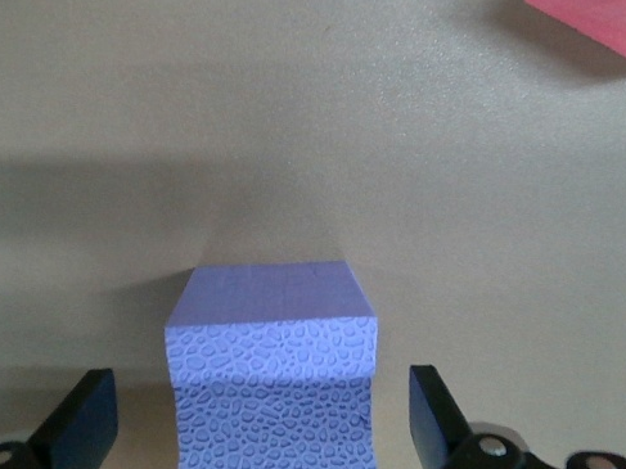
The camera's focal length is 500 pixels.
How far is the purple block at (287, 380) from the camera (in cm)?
13.8
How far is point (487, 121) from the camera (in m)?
0.191
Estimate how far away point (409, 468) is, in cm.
21.2
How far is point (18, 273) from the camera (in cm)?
19.3
